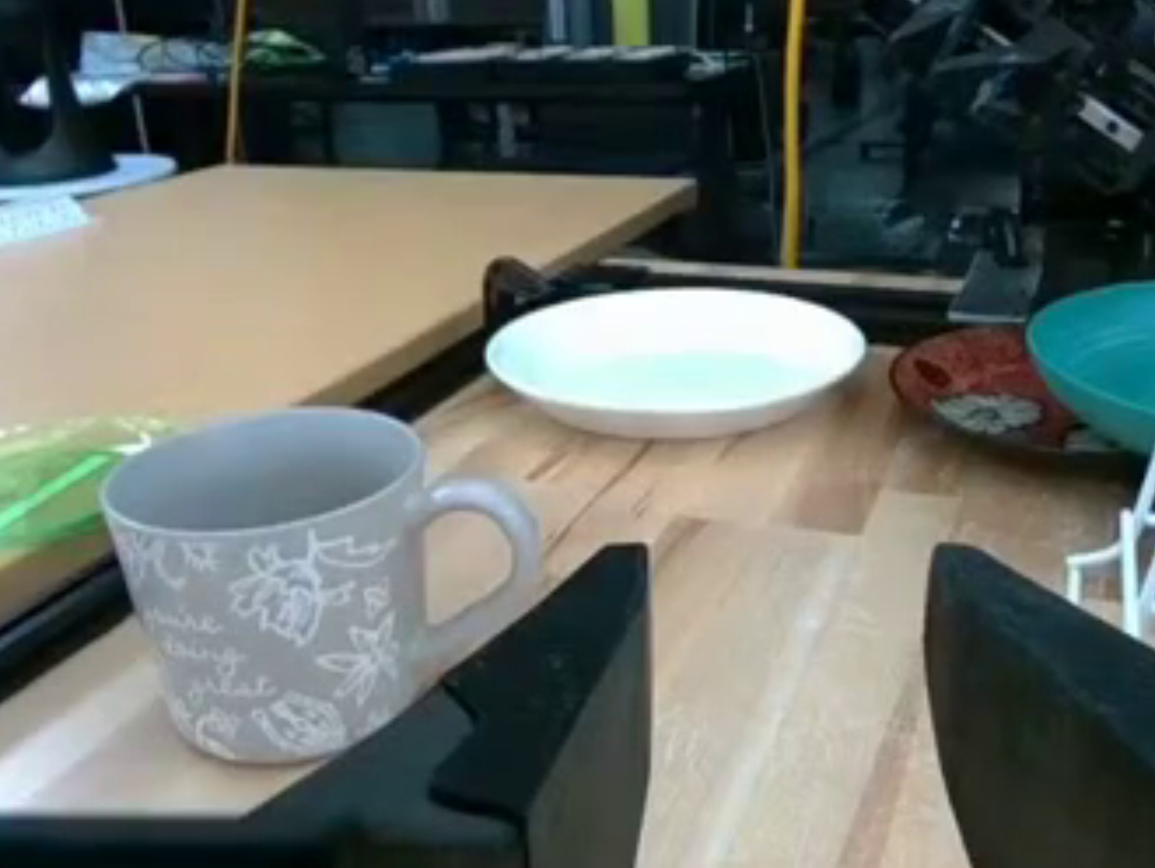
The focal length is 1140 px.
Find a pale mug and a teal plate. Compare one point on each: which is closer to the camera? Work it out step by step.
Pale mug: pixel (299, 477), depth ≈ 42.5 cm
Teal plate: pixel (1111, 337), depth ≈ 63.6 cm
Compare the depths: 42.5 < 63.6
Closer: pale mug
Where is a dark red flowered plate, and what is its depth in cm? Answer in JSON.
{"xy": [971, 383], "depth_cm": 62.5}
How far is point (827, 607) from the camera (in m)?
0.45
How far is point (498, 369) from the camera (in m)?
0.67
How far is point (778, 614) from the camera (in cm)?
44.5
